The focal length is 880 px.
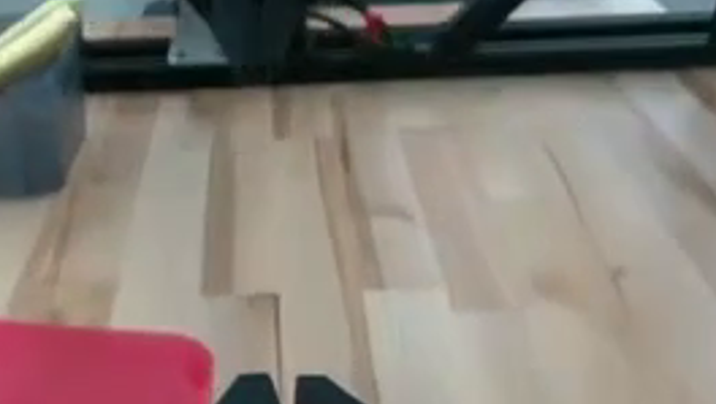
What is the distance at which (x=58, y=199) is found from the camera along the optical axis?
546 mm

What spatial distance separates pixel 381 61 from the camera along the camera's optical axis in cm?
71.5

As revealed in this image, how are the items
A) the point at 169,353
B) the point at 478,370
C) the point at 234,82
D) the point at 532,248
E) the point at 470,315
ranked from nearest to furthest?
the point at 169,353 → the point at 478,370 → the point at 470,315 → the point at 532,248 → the point at 234,82

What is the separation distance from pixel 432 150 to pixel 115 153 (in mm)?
219

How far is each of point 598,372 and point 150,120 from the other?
374 millimetres

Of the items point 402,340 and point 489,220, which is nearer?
point 402,340

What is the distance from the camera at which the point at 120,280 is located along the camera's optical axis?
1.548ft

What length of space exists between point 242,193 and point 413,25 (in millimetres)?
275

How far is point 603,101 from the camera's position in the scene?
686 millimetres

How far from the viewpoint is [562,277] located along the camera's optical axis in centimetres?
48.9

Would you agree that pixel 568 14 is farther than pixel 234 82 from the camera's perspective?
Yes

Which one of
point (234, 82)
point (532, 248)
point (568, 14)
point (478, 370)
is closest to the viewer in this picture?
point (478, 370)

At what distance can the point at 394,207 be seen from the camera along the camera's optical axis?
547 millimetres

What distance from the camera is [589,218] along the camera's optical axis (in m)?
0.54

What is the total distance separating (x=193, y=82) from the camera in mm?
702

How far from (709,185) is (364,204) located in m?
0.21

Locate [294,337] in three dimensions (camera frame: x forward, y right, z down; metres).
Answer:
(0.436, -0.033, 0.067)

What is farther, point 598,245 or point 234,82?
point 234,82

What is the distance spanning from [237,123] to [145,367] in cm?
33.8

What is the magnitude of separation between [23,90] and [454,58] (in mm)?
338

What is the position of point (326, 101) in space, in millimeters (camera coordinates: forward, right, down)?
(682, -27, -76)

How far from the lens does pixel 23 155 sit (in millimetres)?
533

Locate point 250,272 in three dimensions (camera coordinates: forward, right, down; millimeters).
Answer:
(484, -60, 39)
